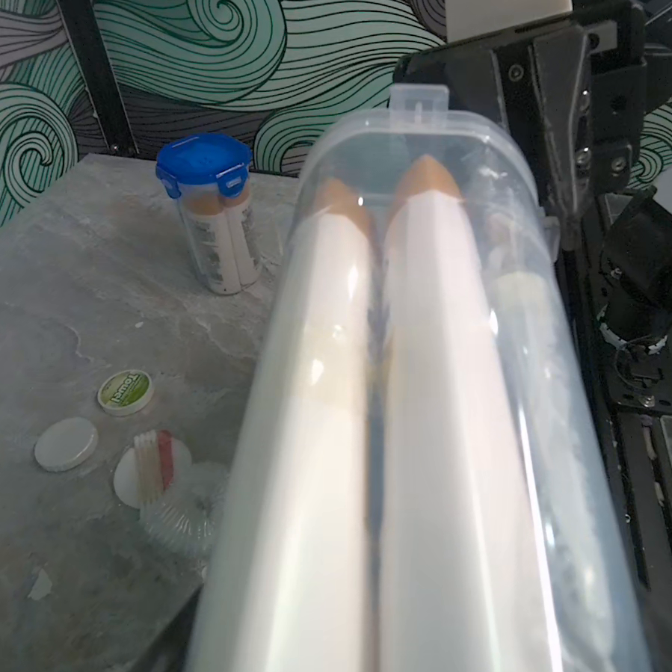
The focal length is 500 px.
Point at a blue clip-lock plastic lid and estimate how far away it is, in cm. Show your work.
Pixel: (202, 160)
Edge pixels: (156, 166), (249, 164)
Size in the image = √((249 − 156)² + (166 − 164)²) = 93 px
Actual size ≈ 8.5 cm
Depth = focal length × actual size ÷ size in the image = 500 × 8.5 ÷ 93 = 45.7 cm
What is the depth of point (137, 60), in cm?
76.1
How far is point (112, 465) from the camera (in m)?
0.427
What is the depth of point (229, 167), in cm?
48.7
